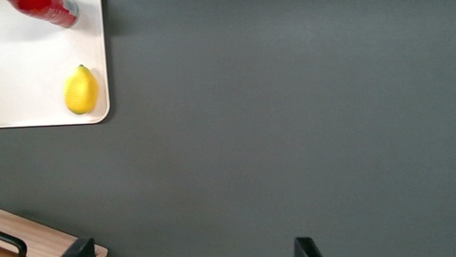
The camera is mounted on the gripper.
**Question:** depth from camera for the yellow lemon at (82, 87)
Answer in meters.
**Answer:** 0.583 m

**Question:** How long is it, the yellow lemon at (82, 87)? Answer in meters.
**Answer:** 0.087 m

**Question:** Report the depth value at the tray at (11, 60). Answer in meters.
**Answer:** 0.630 m

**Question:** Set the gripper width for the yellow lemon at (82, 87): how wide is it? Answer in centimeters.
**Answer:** 5.5 cm

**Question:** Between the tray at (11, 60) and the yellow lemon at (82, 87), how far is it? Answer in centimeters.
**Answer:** 16.8 cm

